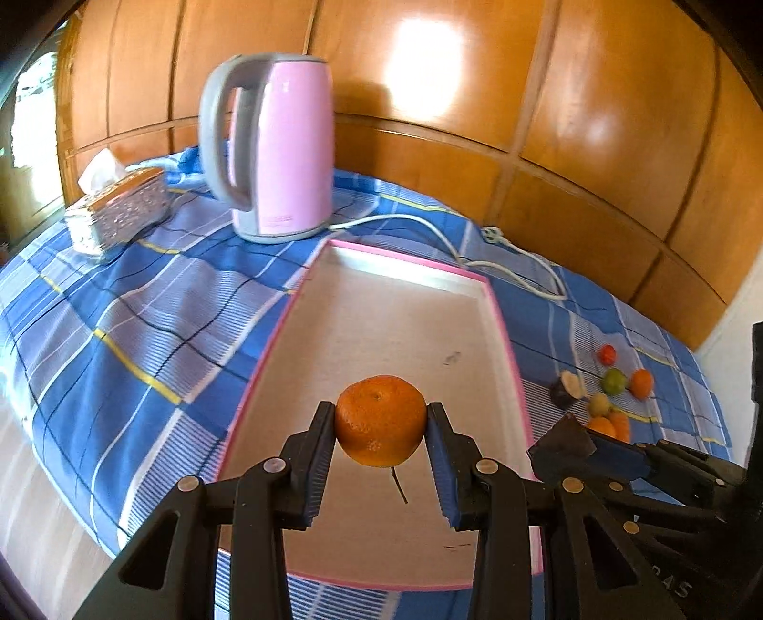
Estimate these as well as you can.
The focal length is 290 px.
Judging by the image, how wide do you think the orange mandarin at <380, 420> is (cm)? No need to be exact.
4 centimetres

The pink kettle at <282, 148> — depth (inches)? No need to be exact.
10 inches

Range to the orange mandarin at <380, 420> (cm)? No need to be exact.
11 centimetres

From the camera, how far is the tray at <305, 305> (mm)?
252 millimetres

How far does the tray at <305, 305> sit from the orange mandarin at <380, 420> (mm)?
169 millimetres

